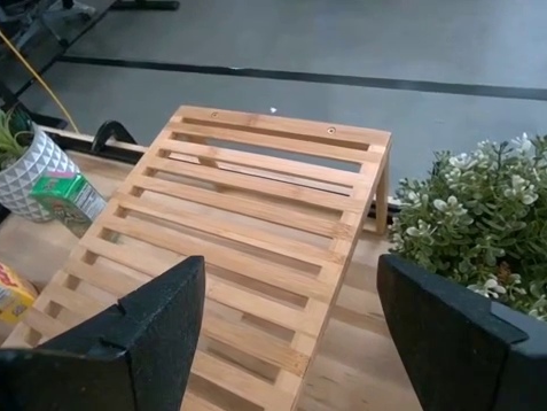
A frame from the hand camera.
### How far away does point (x=405, y=357) sit from the point where this was shot?
around 9.0 cm

### Which is nearer in depth, point (x=417, y=17) or point (x=8, y=305)?
point (x=8, y=305)

### Depth estimate for point (x=492, y=185), please.
around 24.7 cm

